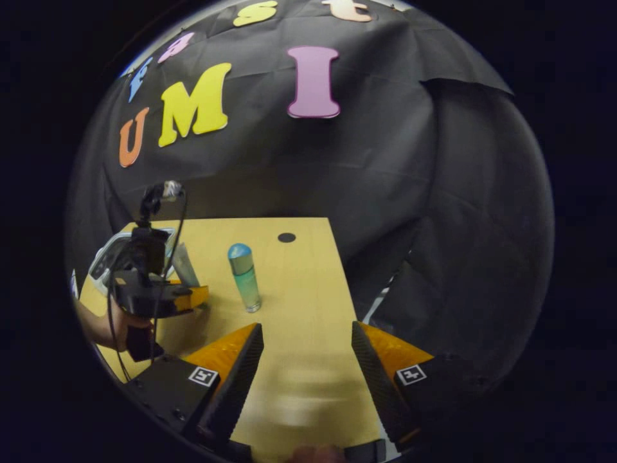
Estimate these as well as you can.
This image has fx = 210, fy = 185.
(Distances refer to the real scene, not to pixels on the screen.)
The point at column 257, row 107 to the point at column 328, row 216, how far? -> Around 53.4 centimetres
Depth of the point at column 257, row 107 from the viewer? -> Around 59.3 centimetres
Work out how far the point at column 146, row 139 is from the point at column 214, row 246. -> Around 60.4 centimetres
Which one is deeper in the image, the point at column 312, row 301 or the point at column 214, row 246? -> The point at column 214, row 246
